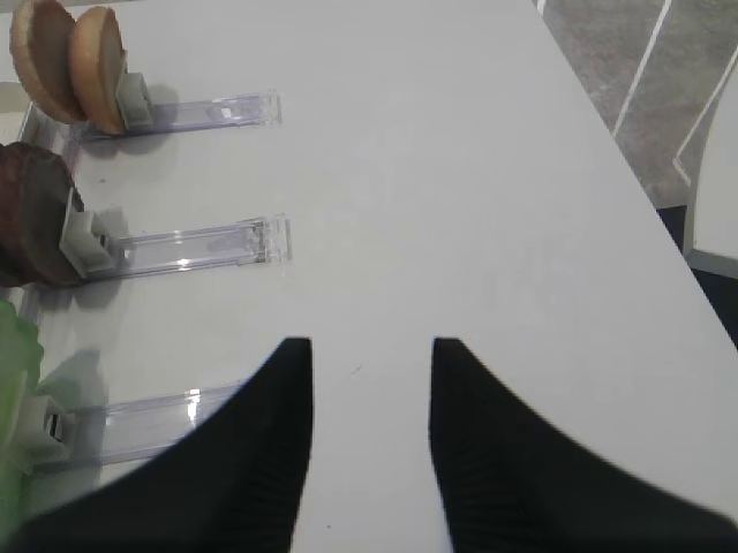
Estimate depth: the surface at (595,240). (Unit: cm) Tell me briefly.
Along the camera's viewing axis, the surface at (595,240) is 40.5 cm out.

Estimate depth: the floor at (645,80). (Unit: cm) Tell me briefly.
Along the camera's viewing axis, the floor at (645,80) is 178.7 cm out.

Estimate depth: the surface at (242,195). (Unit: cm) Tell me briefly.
Along the camera's viewing axis, the surface at (242,195) is 43.5 cm out.

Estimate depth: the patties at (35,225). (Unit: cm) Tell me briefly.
Along the camera's viewing axis, the patties at (35,225) is 32.8 cm out.

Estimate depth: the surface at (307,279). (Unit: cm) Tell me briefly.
Along the camera's viewing axis, the surface at (307,279) is 38.7 cm out.

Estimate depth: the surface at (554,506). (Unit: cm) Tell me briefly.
Along the camera's viewing axis, the surface at (554,506) is 6.0 cm out.

